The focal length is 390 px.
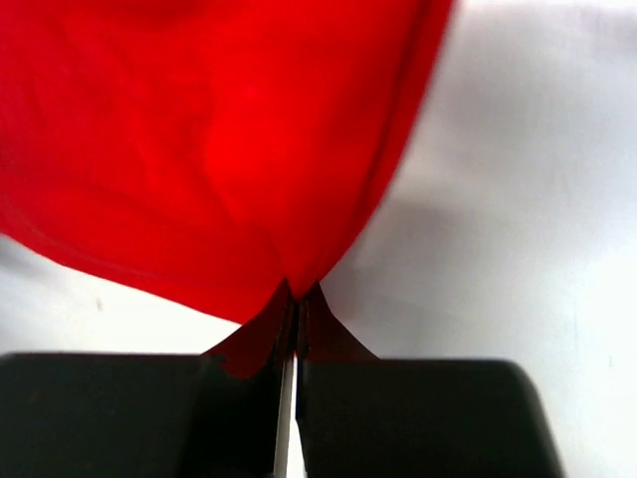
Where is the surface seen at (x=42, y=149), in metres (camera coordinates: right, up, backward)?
(-0.112, 0.038, -0.156)

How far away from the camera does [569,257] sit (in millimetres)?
116

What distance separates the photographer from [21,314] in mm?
248

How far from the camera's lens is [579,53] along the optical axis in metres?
0.09

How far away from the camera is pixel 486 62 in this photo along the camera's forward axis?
0.331 ft

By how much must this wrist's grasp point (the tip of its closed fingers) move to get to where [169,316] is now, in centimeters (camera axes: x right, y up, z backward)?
(-6.9, -1.9, -4.7)

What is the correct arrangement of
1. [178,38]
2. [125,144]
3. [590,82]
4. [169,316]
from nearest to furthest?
[590,82], [178,38], [125,144], [169,316]

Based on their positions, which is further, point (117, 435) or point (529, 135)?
point (529, 135)

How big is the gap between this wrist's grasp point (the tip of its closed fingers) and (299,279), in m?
0.009

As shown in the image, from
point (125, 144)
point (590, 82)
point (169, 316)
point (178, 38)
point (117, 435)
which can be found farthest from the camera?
point (169, 316)

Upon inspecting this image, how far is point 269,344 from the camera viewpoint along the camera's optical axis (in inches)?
3.33

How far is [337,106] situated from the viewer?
0.11 metres

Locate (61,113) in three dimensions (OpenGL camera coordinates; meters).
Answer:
(-0.096, 0.049, -0.144)

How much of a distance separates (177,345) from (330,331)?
14.0 cm

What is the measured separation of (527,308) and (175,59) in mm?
139

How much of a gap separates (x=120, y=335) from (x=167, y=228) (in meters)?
0.10

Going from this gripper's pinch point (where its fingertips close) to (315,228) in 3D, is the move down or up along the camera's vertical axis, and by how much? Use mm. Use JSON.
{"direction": "up", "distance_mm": 22}

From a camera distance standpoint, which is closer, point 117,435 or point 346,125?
point 117,435

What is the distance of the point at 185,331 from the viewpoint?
7.76 inches

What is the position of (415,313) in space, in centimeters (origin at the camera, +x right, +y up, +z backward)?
(3.6, -2.5, -14.5)

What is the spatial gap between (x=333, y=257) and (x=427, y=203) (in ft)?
0.12

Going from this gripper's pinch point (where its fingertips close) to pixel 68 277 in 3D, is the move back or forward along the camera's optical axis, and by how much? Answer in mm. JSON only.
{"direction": "forward", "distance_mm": 62}

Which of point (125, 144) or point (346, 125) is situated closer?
point (346, 125)

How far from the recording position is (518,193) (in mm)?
113

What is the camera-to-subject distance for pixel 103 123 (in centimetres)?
14.1

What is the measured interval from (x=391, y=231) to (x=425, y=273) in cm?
1.9

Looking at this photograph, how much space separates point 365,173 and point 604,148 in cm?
6.3
